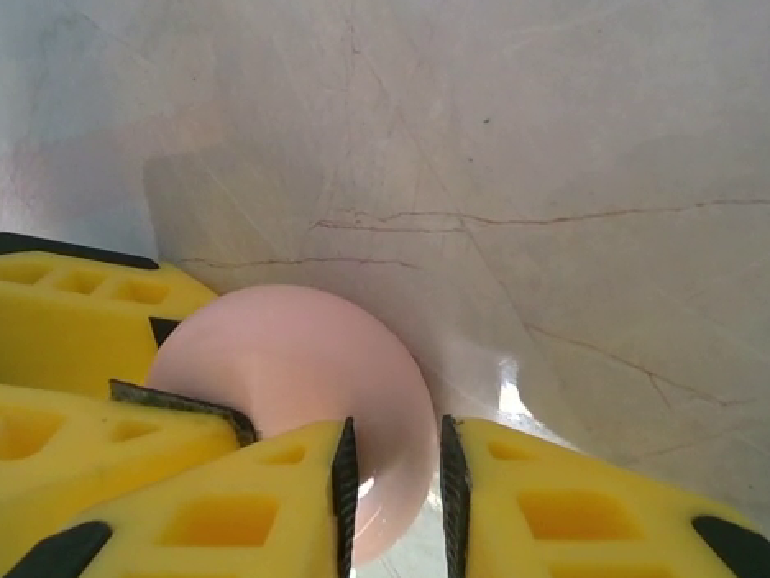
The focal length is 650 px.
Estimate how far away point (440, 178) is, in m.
0.093
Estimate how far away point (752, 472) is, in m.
0.079
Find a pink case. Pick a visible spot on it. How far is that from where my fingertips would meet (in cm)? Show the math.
Where the fingertips would meet: at (396, 450), depth ≈ 9.3 cm
Pink case: at (297, 355), depth ≈ 9.6 cm
Forward = object depth - fingertip depth = 9.6 - 9.3 = 0.3 cm
Right of the fingertips ≈ -1.5 cm
Down from the fingertips ≈ -1.3 cm
Distance = √(forward² + right² + down²) = √(0.3² + (-1.5)² + (-1.3)²) = 2.0 cm
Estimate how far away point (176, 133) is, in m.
0.129
